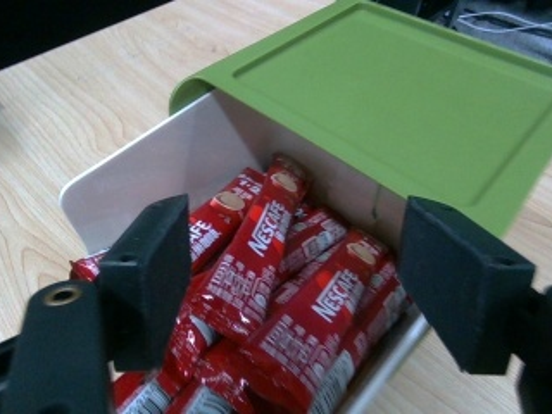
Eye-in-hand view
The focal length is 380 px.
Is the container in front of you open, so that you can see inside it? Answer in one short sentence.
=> Yes, it's open and its contents are visible.
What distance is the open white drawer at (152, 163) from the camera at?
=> Depth: 17.4 centimeters.
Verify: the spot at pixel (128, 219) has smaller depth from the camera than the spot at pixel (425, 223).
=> no
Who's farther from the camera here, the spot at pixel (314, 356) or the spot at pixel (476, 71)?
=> the spot at pixel (476, 71)
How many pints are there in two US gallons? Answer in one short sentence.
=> There are 16 US pints in two US gallons.
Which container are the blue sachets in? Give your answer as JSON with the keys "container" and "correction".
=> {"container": "white box", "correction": "the sachets are red, not blue"}
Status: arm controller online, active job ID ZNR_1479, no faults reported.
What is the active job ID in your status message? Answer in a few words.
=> ZNR_1479
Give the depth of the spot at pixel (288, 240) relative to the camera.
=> Its depth is about 18.5 centimeters.
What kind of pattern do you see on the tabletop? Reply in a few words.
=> Light wood grain
